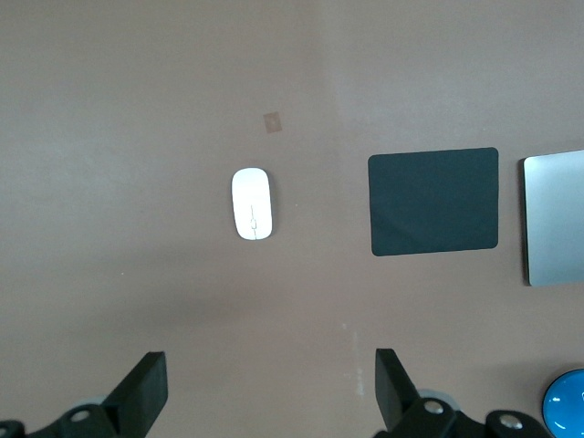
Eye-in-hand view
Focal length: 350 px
Guess how far the spot at (440, 155) is from the lens. (Unit: centimeters) Answer: 55.7 centimeters
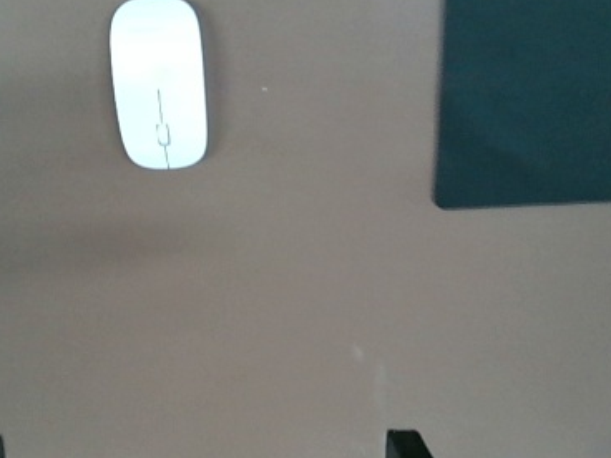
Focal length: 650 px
Guess how far the spot at (40, 389) is from the lens. (Unit: centimeters) Answer: 49.2 centimeters
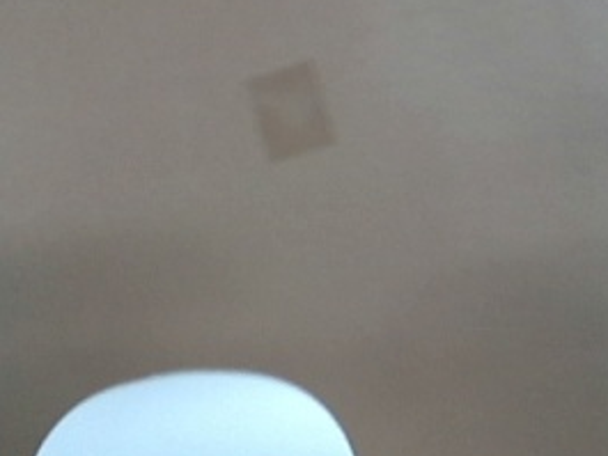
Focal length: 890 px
Guess how far the spot at (423, 88) is from the lens. (Unit: centimeters) Answer: 30.5 centimeters
